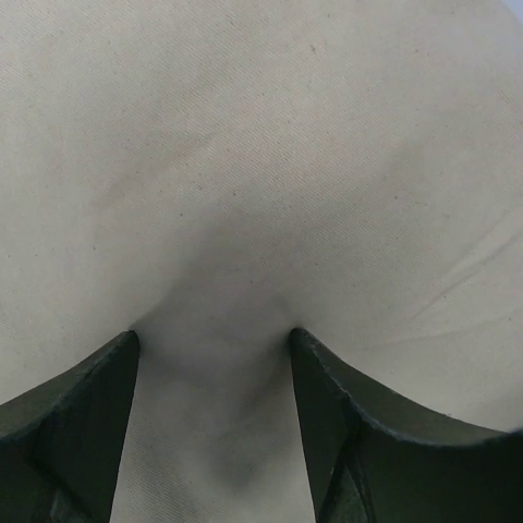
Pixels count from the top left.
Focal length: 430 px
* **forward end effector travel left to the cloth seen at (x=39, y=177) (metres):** 0.03
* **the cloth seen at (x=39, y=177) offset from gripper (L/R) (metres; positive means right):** -0.06
